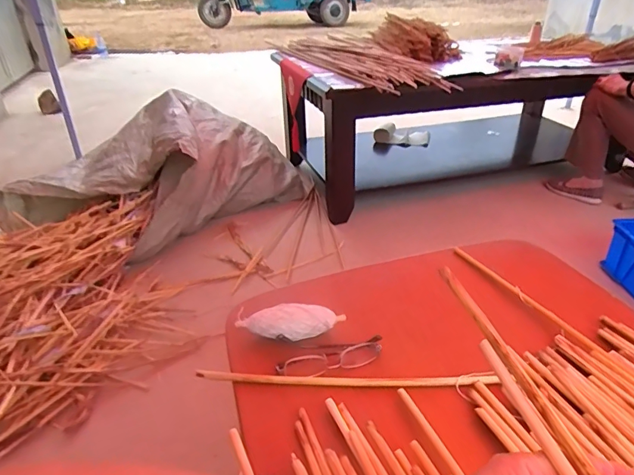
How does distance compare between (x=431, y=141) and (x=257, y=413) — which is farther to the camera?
(x=431, y=141)

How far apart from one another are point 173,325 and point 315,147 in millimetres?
1195

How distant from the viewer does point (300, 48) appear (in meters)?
1.876

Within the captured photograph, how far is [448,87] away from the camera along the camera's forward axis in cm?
135.4

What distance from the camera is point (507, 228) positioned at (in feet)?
5.209

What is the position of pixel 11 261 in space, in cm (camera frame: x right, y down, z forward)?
(-78.9, 6.1, 123.3)

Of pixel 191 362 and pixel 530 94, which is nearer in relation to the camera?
pixel 191 362

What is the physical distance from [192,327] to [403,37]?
1295 millimetres

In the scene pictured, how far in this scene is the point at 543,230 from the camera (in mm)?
1585

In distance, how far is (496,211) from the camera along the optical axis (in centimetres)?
166.6

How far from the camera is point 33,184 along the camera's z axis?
148.4cm

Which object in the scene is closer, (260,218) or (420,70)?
(420,70)

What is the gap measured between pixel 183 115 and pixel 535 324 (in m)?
1.326

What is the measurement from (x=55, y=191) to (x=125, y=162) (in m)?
0.222

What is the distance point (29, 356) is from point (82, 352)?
97 mm

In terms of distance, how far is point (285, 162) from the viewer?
1810 mm

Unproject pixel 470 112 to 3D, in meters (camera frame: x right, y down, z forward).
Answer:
(0.907, -0.737, 2.542)

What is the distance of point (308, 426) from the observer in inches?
18.34

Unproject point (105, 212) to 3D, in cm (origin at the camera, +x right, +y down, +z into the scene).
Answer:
(-64.1, -7.6, 142.1)

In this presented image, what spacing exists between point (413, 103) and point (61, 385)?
49.26 inches

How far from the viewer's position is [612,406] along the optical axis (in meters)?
0.463

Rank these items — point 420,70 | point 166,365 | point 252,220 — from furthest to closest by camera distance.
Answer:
point 252,220
point 420,70
point 166,365

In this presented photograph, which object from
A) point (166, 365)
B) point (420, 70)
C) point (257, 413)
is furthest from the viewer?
point (420, 70)
